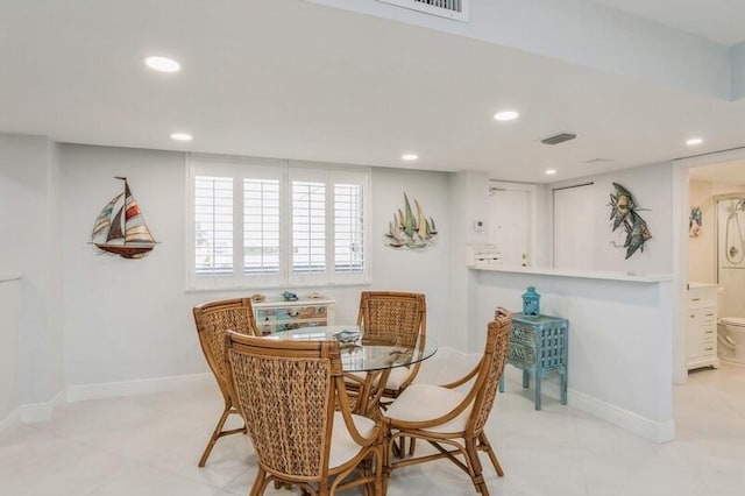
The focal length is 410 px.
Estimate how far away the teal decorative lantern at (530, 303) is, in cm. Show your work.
Endpoints: (531, 285), (530, 317)
Actual span ≈ 27.7 cm
Span in the image = sqrt((531 - 530)^2 + (317 - 285)^2) = 32 px
Distance from the camera = focal length * actual span / span in the image = 410 * 27.7 / 32 = 354.9 cm
